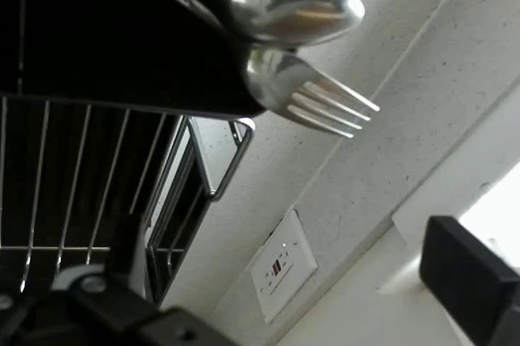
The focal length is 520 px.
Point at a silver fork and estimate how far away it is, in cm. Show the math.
Pixel: (292, 88)
Endpoints: (245, 60), (359, 130)
Size in the image = √((359 - 245)² + (130 - 60)²) = 134 px
Physical size ≈ 5.4 cm
Distance from the camera = focal length · physical size / size in the image = 520 · 5.4 / 134 = 21.0 cm
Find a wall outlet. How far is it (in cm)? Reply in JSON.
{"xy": [283, 266], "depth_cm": 60.0}
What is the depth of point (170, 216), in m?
0.428
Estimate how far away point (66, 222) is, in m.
0.413
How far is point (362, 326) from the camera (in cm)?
49.6
